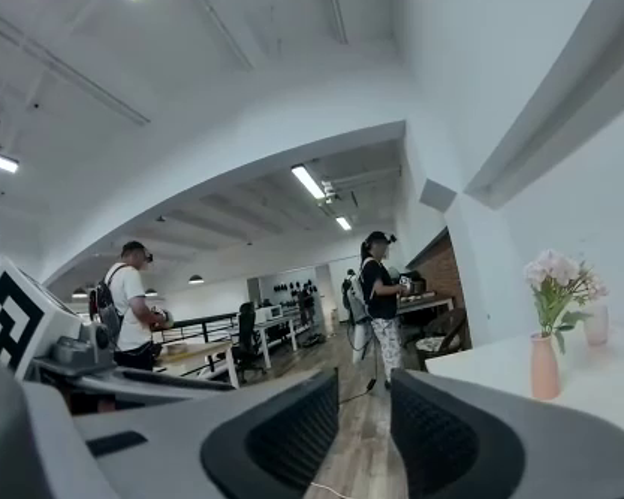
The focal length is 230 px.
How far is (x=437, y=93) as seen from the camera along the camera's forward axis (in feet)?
3.47

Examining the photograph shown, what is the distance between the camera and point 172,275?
5548mm

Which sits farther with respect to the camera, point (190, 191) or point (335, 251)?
point (335, 251)

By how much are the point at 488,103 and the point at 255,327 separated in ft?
12.85

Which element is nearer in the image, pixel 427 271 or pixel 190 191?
pixel 190 191

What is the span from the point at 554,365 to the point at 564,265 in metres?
0.20

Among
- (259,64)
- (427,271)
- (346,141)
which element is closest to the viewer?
(346,141)

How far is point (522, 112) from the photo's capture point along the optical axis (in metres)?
0.45

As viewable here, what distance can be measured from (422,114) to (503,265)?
1.09 m

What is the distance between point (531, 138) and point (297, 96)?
170.5 centimetres

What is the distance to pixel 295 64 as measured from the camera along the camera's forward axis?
5.790 feet

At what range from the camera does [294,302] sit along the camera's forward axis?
192.77 inches

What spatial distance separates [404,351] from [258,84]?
3.72 meters

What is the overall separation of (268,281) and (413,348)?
3.41 metres

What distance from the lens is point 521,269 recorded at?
0.82 m

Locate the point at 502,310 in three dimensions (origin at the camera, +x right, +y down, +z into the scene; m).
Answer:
(0.999, 0.324, 0.906)

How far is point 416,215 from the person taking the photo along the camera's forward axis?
2.86 meters

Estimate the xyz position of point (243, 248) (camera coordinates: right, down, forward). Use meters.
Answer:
(-1.583, -0.023, 5.238)

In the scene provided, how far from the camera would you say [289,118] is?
1689 millimetres

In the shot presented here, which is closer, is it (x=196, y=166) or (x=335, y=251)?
(x=196, y=166)

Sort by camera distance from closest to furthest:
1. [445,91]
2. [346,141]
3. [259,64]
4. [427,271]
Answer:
[445,91]
[346,141]
[259,64]
[427,271]

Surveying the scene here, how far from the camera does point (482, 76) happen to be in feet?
1.92

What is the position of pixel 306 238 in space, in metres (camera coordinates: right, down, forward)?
(-0.133, -0.244, 4.918)
